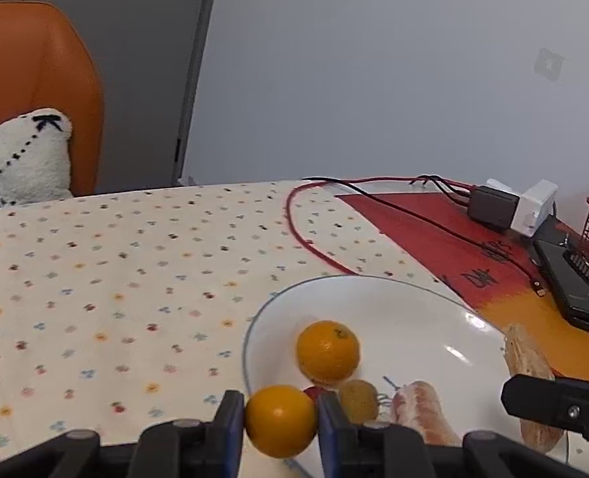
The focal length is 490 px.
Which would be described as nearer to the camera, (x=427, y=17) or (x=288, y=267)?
(x=288, y=267)

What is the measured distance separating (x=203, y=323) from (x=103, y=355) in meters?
0.075

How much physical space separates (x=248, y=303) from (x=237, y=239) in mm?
94

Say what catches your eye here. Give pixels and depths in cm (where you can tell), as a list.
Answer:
- cream tablecloth (28, 296): 29.8 cm
- white plate (427, 309): 34.5 cm
- small red fruit (313, 391)

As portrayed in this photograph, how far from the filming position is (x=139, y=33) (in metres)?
1.629

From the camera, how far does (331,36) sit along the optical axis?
1241mm

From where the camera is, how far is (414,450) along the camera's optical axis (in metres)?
0.089

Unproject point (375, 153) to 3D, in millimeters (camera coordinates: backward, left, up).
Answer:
(-1168, -198, 211)

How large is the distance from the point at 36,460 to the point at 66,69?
0.779m

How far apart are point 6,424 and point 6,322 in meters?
0.085

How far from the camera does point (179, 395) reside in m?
0.261

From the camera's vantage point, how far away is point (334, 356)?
0.275 meters

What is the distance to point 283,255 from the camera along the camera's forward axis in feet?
1.396

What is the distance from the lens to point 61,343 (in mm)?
269

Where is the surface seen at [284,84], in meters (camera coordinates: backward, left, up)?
(-1.424, 0.029, 0.470)

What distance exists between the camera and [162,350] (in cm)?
29.0

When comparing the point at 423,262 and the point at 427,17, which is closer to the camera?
the point at 423,262

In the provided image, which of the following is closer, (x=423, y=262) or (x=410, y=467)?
(x=410, y=467)
